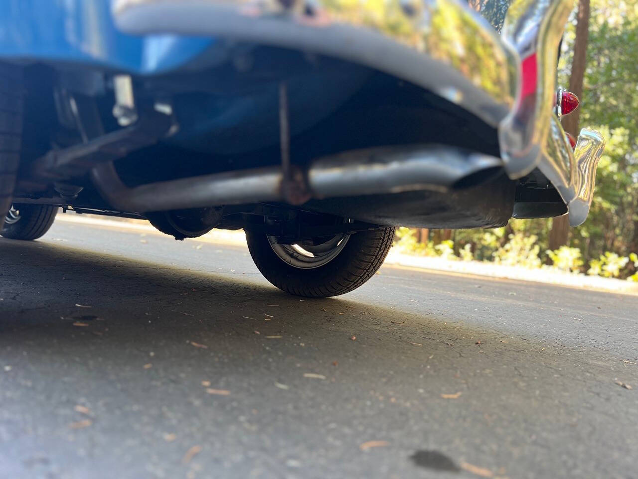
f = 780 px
The depth of the black rubber tire located at x=327, y=274 is 294cm.
The image puts the wheel rim located at x=309, y=251 at a depth of 309cm.
Along the camera's viewing axis, the spot at x=286, y=67 is 182cm out.
Between the spot at x=39, y=130 and the spot at x=438, y=30, the nearer to the camera turns out to be the spot at x=438, y=30.
From where the picture was taken, the spot at x=140, y=110 is about 192cm away.
